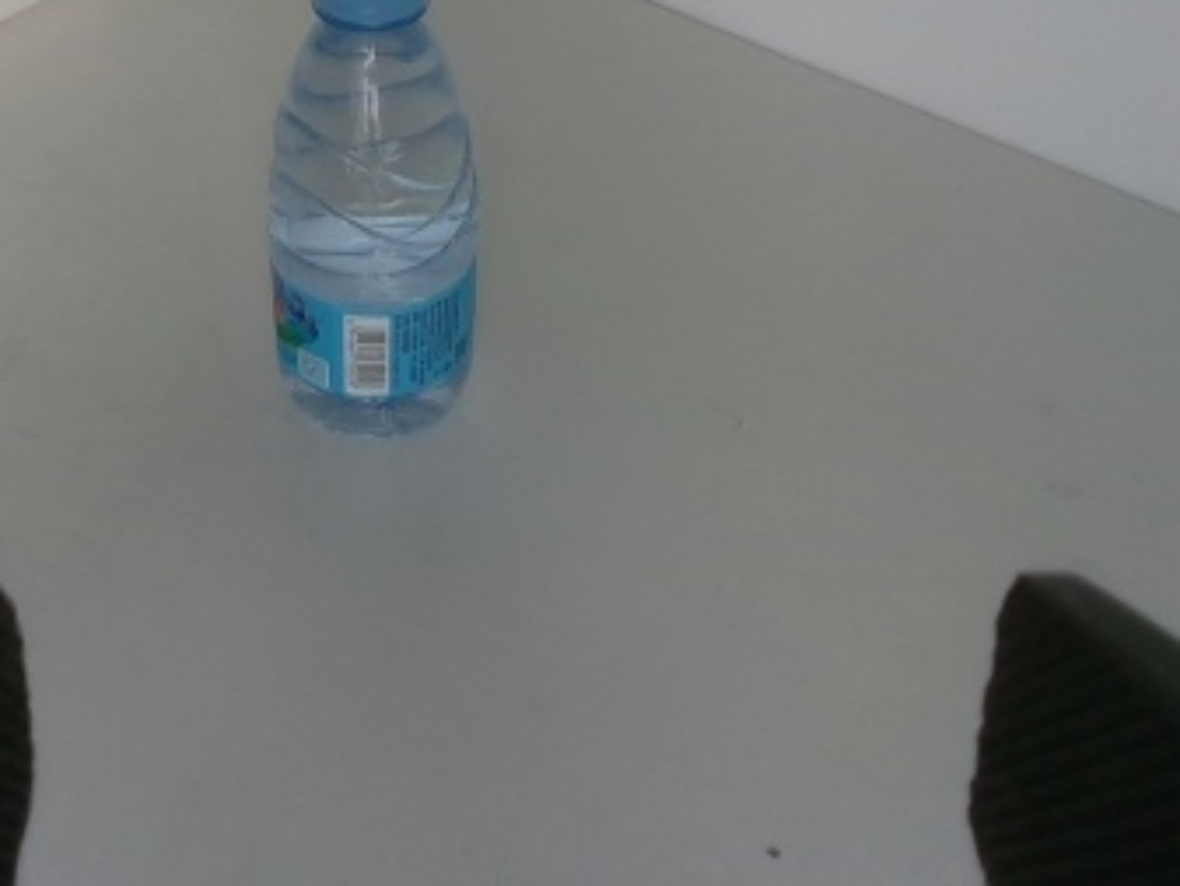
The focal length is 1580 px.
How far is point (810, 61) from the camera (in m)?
0.708
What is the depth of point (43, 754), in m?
0.420
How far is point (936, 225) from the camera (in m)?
0.614
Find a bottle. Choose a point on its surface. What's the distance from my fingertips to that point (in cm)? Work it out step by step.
Where the fingertips would meet: pixel (518, 675), depth ≈ 11.9 cm
Bottle: pixel (372, 183), depth ≈ 45.0 cm
Ahead = object depth - fingertip depth = 45.0 - 11.9 = 33.1 cm
Right of the fingertips ≈ -2.3 cm
Down from the fingertips ≈ -5.1 cm
Total distance = √(ahead² + right² + down²) = √(33.1² + (-2.3)² + (-5.1)²) = 33.6 cm
